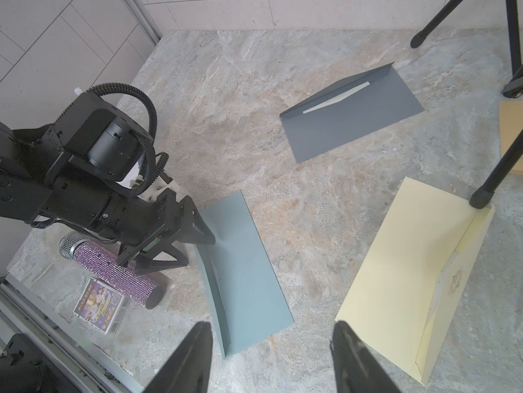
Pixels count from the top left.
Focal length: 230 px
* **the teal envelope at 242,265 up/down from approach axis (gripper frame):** 17 cm down
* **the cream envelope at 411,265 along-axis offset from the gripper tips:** 18 cm
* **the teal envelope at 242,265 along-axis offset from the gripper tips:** 22 cm
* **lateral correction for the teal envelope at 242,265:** 4 cm to the left
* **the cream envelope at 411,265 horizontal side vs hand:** right
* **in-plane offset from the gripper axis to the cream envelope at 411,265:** 19 cm to the right / 12 cm down
